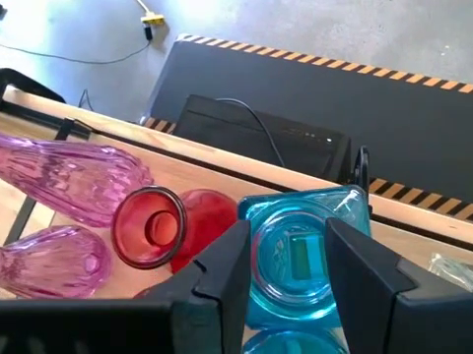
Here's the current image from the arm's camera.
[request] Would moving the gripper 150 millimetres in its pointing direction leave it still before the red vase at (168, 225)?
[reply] nope
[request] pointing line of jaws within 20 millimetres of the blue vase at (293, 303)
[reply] nope
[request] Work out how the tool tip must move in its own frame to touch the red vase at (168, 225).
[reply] 63 millimetres to the left, then 35 millimetres down, then 65 millimetres forward
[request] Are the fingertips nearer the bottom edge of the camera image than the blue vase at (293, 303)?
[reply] nope
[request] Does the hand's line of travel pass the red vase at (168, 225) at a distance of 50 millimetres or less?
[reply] nope
